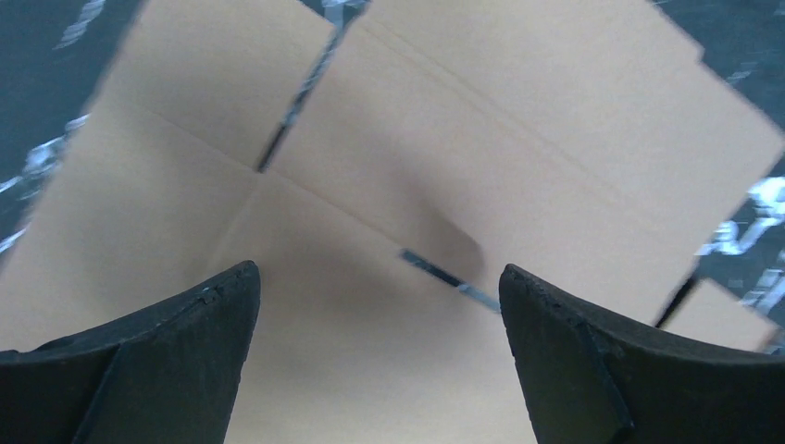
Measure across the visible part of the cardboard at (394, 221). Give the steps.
Physical span ≈ 27.6 cm
Opposite edges: (33, 221), (716, 221)
Apparent span = 716 - 33 = 683 px
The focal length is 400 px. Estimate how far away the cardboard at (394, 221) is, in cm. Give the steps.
Distance = focal length * physical span / apparent span = 400 * 27.6 / 683 = 16.2 cm
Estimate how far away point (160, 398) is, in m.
0.084
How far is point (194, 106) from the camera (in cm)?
13.9
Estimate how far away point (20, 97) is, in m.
0.131
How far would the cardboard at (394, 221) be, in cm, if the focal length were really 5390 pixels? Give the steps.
Distance = focal length * physical span / apparent span = 5390 * 27.6 / 683 = 217.8 cm
